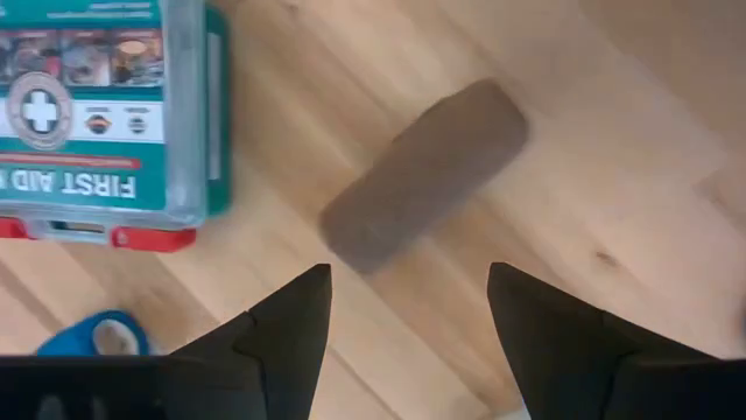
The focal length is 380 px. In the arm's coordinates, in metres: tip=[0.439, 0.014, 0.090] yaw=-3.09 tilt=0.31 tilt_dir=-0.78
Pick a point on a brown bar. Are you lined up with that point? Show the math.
Brown bar: at (426, 175)
Where the gripper would land: (431, 224)
Error right in the image ≈ -0.003 m
Error up in the image ≈ 0.026 m
Image right, in the arm's axes = (cos(yaw), sin(yaw)) = (cos(-3.09), sin(-3.09)) = (-0.999, -0.052)
Image up, in the arm's axes = (-sin(yaw), cos(yaw)) = (0.052, -0.999)
Move = error right * image right + error up * image up = -0.003 * (-0.999, -0.052) + 0.026 * (0.052, -0.999) = (0.004, -0.026) m
New position = tip + move = (0.439, 0.014) + (0.004, -0.026) = (0.443, -0.012) m
Length of the move = sqrt(0.004^2 + (-0.026)^2) = 0.026 m
Lined up (within 0.02 m)? 0.026 >= 0.02, so no
